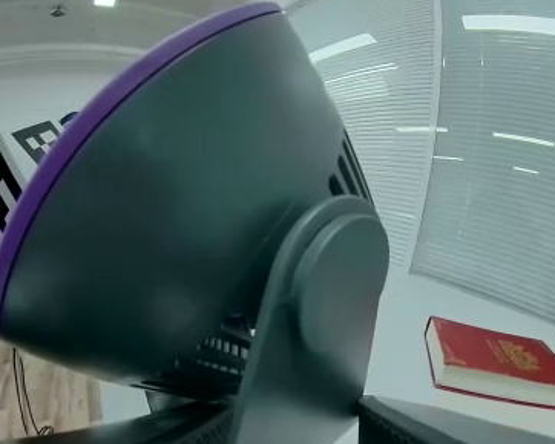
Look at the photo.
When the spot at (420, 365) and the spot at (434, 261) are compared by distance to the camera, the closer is the spot at (420, 365).
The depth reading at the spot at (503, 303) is 572 mm.
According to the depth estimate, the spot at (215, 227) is 54 mm from the camera.
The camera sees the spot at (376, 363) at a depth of 310 mm.
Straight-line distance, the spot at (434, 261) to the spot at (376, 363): 676 mm.
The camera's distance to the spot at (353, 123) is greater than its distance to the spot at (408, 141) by 215 mm.
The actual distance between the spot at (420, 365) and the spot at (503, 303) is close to 619 mm.
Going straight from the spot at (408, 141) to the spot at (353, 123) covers 308 mm.
